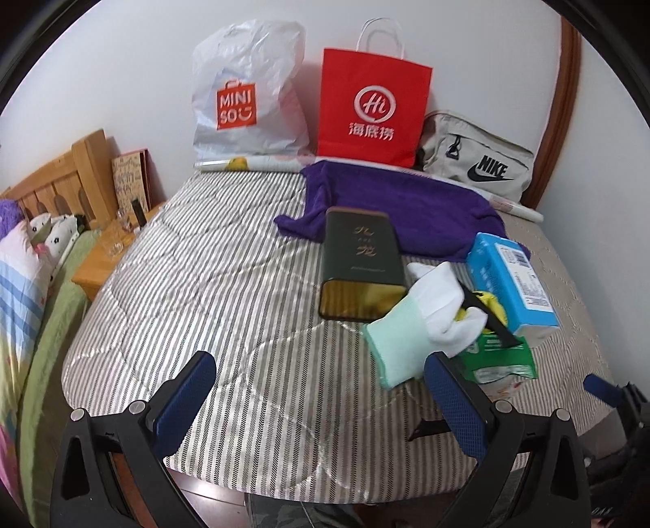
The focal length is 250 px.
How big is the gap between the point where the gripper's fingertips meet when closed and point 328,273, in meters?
0.10

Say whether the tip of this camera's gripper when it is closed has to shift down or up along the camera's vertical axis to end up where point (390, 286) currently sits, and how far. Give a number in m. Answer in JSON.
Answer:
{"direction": "up", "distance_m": 0.031}

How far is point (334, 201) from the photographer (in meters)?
0.40

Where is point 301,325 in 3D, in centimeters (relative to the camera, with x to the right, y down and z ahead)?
(-1.9, 4.4, 25.1)

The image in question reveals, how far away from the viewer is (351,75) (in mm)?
371

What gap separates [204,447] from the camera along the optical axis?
161 mm

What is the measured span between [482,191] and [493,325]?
0.42m

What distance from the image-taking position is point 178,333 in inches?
9.07

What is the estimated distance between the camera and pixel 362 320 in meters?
0.26

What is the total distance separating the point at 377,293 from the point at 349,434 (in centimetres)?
13.0

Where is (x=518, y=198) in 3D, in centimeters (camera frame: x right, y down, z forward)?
(53.0, -22.5, 48.6)

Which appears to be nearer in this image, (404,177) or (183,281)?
(183,281)

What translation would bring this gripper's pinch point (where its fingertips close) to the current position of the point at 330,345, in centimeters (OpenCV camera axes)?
(1.0, 2.7, 11.0)

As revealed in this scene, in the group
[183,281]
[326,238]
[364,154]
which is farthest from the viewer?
[364,154]

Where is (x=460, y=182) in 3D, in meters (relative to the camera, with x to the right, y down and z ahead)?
(0.330, -0.235, 0.487)

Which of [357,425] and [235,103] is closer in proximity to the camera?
[357,425]

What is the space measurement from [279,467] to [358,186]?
0.45 meters

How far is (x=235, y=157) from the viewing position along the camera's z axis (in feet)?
1.48

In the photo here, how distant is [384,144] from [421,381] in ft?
1.59

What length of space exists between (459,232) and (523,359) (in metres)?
0.27

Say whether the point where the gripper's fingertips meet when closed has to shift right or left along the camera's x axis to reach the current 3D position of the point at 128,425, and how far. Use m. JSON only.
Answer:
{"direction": "left", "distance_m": 0.061}

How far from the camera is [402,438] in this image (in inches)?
7.11

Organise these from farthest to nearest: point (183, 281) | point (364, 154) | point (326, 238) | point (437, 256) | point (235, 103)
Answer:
1. point (364, 154)
2. point (235, 103)
3. point (437, 256)
4. point (183, 281)
5. point (326, 238)

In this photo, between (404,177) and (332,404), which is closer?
(332,404)

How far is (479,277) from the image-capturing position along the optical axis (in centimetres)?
29.8

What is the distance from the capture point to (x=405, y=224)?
37.9 centimetres

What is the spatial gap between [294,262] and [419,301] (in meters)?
0.16
